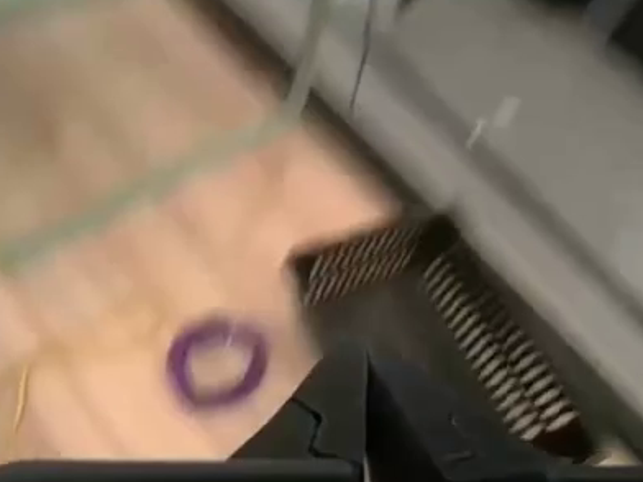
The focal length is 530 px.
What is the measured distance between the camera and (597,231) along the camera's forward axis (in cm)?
152.0

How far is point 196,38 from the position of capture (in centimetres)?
41.0

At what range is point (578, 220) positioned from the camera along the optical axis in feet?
4.997

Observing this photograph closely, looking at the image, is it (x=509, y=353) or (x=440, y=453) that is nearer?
(x=440, y=453)

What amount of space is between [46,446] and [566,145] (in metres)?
1.731

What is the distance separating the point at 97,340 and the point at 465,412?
0.252 m

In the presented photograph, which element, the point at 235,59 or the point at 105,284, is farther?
the point at 235,59

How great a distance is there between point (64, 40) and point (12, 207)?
0.143 metres

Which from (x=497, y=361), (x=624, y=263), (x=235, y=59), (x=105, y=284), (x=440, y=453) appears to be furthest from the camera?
(x=624, y=263)

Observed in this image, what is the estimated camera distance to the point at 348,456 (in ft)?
0.192

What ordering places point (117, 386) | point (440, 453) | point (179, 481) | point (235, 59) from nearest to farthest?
point (179, 481), point (440, 453), point (117, 386), point (235, 59)

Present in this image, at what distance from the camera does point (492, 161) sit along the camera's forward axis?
1.556 meters

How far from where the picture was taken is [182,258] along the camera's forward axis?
1.035 ft

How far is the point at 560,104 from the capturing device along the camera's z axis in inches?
69.72

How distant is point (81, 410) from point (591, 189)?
1644 mm

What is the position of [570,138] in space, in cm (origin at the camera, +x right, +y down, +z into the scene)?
(78.4, -32.2, 169.3)

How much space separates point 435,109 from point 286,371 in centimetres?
145.2

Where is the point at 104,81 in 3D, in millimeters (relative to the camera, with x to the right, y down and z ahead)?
(-149, -110, 370)

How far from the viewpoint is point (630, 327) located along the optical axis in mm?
1374

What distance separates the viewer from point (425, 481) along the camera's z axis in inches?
2.40

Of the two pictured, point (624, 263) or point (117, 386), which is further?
point (624, 263)

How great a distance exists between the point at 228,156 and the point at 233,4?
0.435ft

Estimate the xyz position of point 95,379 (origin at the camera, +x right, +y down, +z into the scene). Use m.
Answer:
(-0.116, 0.071, 0.270)
